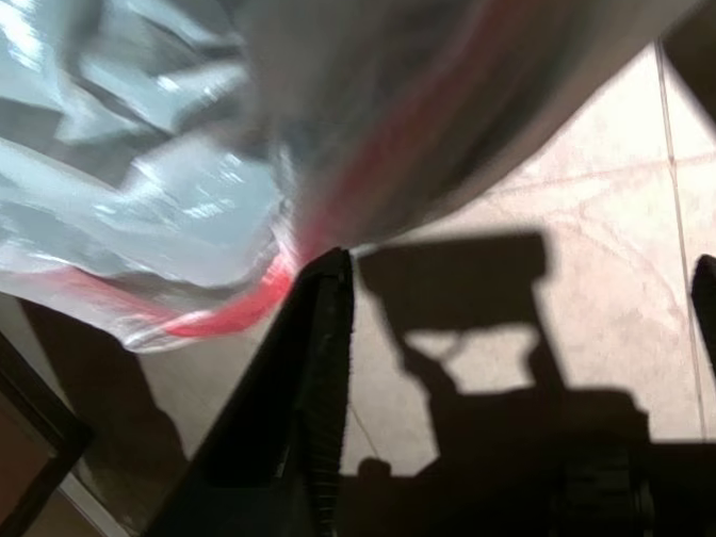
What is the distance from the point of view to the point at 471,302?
529mm

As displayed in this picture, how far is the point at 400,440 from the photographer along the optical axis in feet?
2.105

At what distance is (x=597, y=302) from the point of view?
0.499 metres

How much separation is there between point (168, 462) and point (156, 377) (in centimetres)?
12.8

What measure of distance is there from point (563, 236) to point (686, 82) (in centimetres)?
13.3

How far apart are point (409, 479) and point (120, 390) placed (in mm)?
289

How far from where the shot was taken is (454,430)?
0.616 m

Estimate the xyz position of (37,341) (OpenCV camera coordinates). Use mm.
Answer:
(-289, 68, 685)

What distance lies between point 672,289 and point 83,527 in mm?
699

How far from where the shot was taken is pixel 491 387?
22.69 inches

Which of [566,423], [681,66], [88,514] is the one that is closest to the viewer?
[681,66]

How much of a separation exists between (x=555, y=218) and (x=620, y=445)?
0.234m

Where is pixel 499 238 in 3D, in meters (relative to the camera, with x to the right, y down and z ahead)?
(0.103, -0.022, 0.493)

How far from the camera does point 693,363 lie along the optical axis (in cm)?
50.7

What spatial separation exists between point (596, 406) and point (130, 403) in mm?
442

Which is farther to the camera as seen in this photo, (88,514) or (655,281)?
(88,514)

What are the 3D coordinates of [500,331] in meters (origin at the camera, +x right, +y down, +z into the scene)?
(0.114, 0.051, 0.540)

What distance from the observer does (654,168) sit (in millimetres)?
431

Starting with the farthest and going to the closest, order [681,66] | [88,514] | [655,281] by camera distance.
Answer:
[88,514]
[655,281]
[681,66]

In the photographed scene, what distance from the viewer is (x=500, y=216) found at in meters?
0.483

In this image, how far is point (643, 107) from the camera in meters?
0.413

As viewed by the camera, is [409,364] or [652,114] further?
[409,364]

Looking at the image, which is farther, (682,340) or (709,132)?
(682,340)
